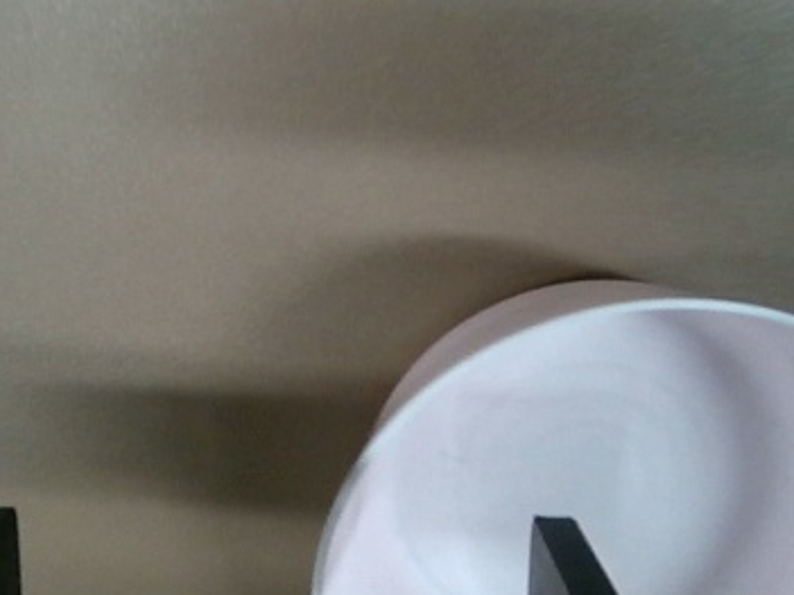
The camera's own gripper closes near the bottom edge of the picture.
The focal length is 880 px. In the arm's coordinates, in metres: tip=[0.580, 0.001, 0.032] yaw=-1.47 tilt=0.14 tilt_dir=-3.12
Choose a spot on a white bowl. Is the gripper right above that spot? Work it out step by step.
White bowl: at (772, 496)
Going straight down, the gripper lands at: (285, 483)
Gap right in the picture ≈ 0.104 m
Gap up in the picture ≈ -0.001 m
Picture right, in the arm's axes = (cos(yaw), sin(yaw)) = (cos(-1.47), sin(-1.47)) = (0.101, -0.995)
Picture up, in the arm's axes = (-sin(yaw), cos(yaw)) = (0.995, 0.101)
Move = gap right × picture right + gap up × picture up = 0.104 × (0.101, -0.995) + (-0.001) × (0.995, 0.101) = (0.010, -0.104) m
Target = tip + move = (0.580, 0.001) + (0.010, -0.104) = (0.590, -0.103) m
Length of the move = √(0.010² + (-0.104)²) = 0.104 m
Lined up (within 0.02 m)? 0.104 ≥ 0.02, so no
